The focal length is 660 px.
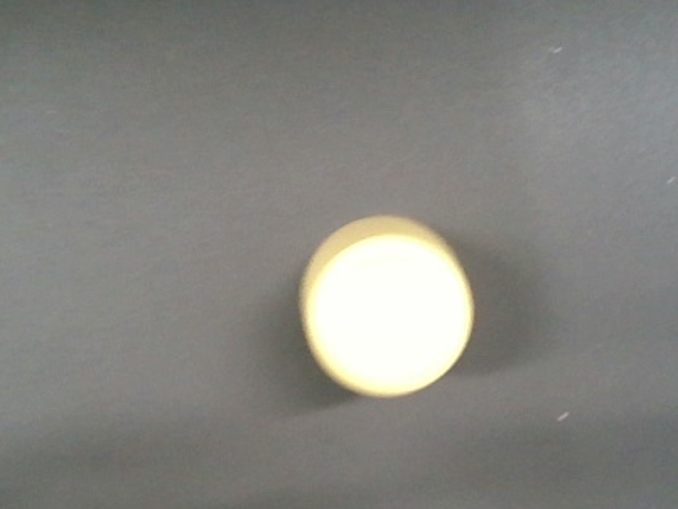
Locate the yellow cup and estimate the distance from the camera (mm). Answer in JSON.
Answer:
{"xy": [388, 307], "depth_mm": 226}

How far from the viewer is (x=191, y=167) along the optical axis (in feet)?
1.009

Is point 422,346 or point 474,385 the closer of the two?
point 422,346

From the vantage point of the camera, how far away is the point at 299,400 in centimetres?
31.0

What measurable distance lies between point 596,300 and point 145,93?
232mm

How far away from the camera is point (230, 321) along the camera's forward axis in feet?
1.013

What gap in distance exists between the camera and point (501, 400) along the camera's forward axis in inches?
12.20

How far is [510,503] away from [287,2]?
25.9 centimetres

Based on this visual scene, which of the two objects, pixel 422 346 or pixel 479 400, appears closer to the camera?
pixel 422 346

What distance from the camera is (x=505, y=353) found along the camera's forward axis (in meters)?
0.310

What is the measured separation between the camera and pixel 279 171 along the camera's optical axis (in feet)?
1.010

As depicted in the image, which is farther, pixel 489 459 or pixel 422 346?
pixel 489 459

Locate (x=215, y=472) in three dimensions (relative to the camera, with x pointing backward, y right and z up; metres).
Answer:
(-0.310, -0.061, -0.107)

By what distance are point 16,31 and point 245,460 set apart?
22.7 centimetres

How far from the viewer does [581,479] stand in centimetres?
31.1

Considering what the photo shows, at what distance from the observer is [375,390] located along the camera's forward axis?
232 mm

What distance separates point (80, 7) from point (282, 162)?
116 millimetres

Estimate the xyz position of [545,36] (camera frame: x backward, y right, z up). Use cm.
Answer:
(-30.8, 9.4, 9.9)
